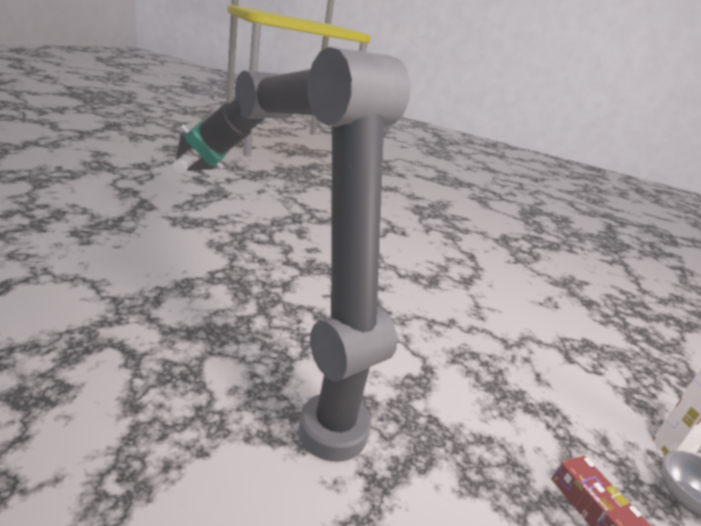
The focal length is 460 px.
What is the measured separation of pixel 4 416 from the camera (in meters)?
0.58

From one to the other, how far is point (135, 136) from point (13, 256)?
0.89 metres

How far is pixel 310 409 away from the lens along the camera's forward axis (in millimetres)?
627

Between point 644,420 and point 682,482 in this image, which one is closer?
point 682,482

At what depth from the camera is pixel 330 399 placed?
0.58 m

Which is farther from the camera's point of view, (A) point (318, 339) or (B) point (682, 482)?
(B) point (682, 482)

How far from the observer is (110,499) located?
51.1cm

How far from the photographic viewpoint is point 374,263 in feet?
1.70

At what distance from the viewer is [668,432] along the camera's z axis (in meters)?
0.71

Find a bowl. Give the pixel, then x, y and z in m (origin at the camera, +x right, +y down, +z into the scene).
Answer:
[695,482], at (0.502, 0.319, 0.667)

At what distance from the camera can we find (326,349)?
543 mm

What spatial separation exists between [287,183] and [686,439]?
119.3 cm

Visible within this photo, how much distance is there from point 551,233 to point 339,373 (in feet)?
4.01

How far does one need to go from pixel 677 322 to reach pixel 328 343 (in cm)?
101.4

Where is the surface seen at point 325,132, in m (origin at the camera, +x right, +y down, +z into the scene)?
(-0.119, -0.619, 2.205)

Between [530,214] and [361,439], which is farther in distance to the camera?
[530,214]

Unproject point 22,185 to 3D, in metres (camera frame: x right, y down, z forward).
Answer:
(-0.802, -0.189, 1.144)

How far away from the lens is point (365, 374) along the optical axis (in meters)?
0.57
